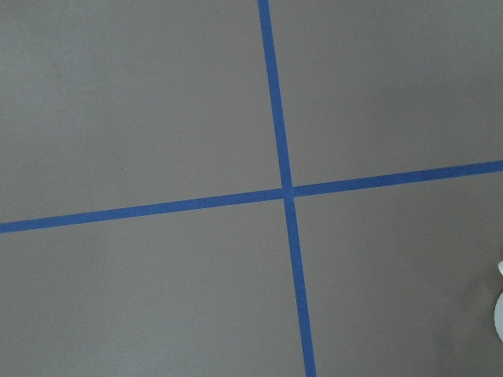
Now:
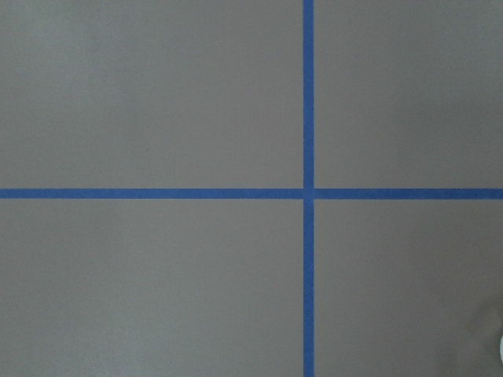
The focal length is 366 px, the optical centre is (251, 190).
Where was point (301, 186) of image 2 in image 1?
[279, 186]
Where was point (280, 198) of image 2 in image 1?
[261, 200]
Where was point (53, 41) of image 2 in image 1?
[15, 72]
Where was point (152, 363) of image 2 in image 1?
out of view
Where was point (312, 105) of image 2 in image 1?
[280, 105]
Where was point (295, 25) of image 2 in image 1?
[254, 28]
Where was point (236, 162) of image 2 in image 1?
[213, 171]
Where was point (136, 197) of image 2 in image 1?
[117, 218]
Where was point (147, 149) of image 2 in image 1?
[122, 168]
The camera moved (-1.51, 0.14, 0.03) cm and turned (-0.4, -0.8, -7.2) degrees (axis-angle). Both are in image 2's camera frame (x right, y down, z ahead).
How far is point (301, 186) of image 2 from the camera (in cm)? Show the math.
Same point in image 1: (279, 186)
Lens distortion: small
With the camera's turn undone = (279, 186) rotated by (0.4, 0.8, 7.2) degrees = (285, 187)
Disparity in x = 285 - 301 = -16 px
Pixels from centre = 285 - 251 = 34 px
Depth = (focal length · move right - pixels from centre · move ahead) / disparity = (366 · (-1.51) - 34 · 0.03) / (-16) = (-552.66 - 1.02) / (-16) = -553.68 / (-16) = 34.6 cm
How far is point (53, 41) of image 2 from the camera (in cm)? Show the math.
Same point in image 1: (15, 72)
Lens distortion: small
With the camera's turn undone = (15, 72) rotated by (0.4, 0.8, 7.2) degrees = (38, 42)
Disparity in x = 38 - 53 = -15 px
Pixels from centre = 38 - 251 = -213 px
Depth = (focal length · move right - pixels from centre · move ahead) / disparity = (366 · (-1.51) - (-213) · 0.03) / (-15) = (-552.66 - (-6.39)) / (-15) = -546.27 / (-15) = 36.4 cm
